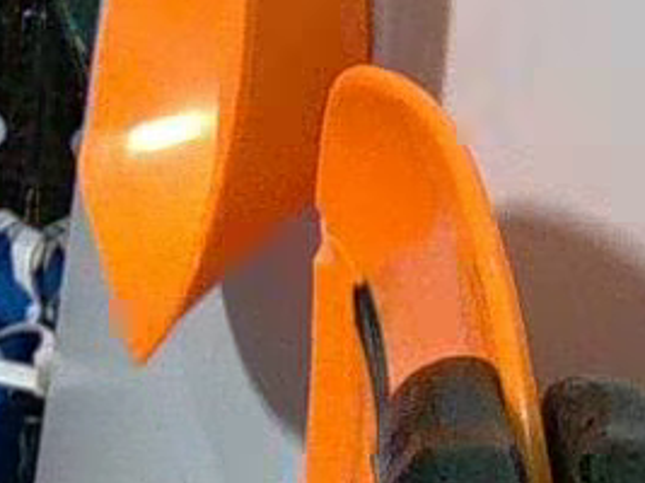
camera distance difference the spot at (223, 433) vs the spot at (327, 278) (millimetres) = 142
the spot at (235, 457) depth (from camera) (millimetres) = 354
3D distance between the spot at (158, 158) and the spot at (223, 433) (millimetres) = 104
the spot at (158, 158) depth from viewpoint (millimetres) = 378
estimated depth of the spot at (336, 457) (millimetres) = 238
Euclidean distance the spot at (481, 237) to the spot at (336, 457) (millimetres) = 144
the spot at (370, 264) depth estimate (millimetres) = 205
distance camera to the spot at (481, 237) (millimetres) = 105
